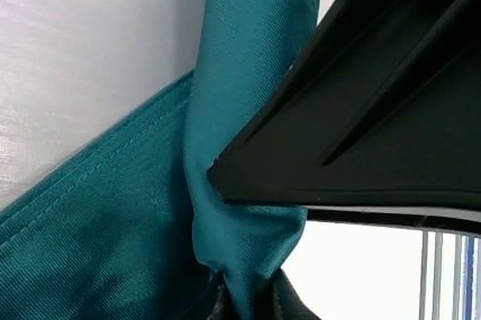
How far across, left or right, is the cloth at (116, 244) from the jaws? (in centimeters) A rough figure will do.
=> left by 4
